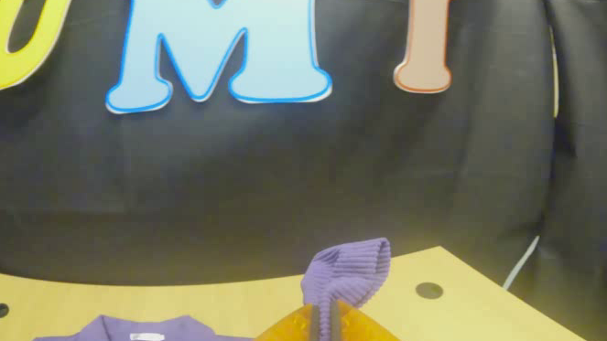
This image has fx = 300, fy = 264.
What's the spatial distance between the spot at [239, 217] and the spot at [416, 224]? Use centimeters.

approximately 36.3 centimeters

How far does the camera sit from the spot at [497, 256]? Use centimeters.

approximately 57.7 centimeters

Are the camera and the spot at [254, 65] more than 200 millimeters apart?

yes

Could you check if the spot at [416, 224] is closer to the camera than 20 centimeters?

no

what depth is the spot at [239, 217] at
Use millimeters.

approximately 464 millimeters

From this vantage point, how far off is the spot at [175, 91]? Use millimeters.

approximately 391 millimeters

